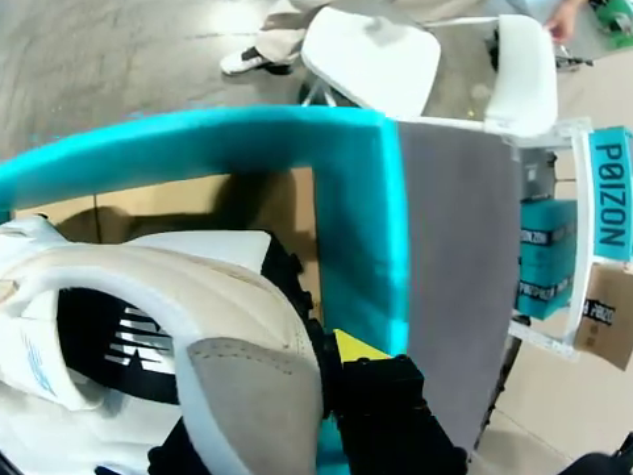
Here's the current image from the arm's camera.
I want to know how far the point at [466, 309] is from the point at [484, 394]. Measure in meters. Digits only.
0.217

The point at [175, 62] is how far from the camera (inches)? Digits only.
32.2

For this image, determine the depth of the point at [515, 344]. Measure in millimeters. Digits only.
1506

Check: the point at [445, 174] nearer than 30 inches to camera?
Yes.

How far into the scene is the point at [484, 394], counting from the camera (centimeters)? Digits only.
37.3

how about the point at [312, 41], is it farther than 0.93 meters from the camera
No.

